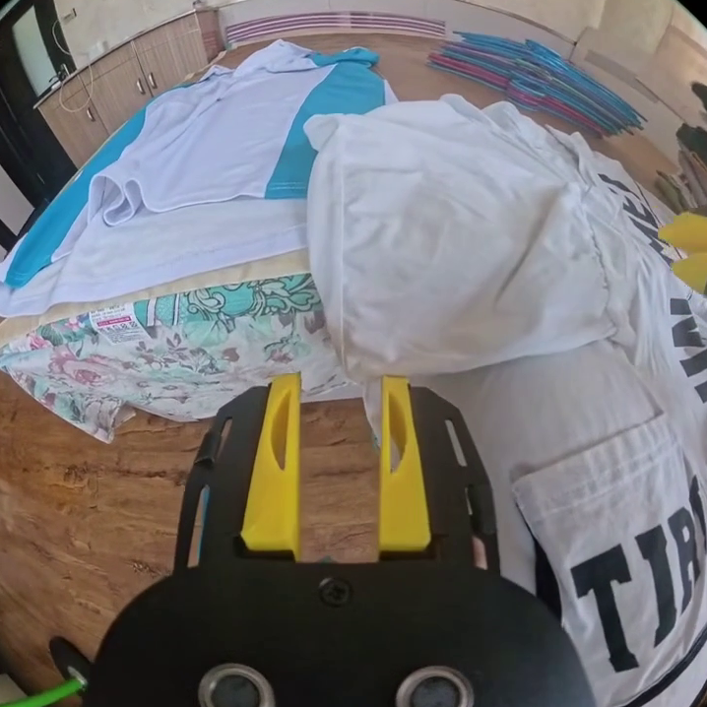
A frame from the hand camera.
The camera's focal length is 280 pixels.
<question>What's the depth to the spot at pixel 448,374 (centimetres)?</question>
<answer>From where the picture was taken, the spot at pixel 448,374 is about 16.2 cm away.</answer>
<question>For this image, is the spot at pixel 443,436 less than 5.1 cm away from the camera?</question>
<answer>no</answer>
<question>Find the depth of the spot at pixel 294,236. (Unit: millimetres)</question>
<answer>Along the camera's viewing axis, the spot at pixel 294,236 is 170 mm out.</answer>
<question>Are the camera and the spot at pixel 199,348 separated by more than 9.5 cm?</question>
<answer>yes</answer>
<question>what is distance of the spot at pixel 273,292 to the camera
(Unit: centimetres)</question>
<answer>From the lens, the spot at pixel 273,292 is about 17.4 cm away.</answer>
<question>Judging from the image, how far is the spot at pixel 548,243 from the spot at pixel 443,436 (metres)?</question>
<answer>As the crow flies, the spot at pixel 548,243 to the spot at pixel 443,436 is 0.174 m.</answer>
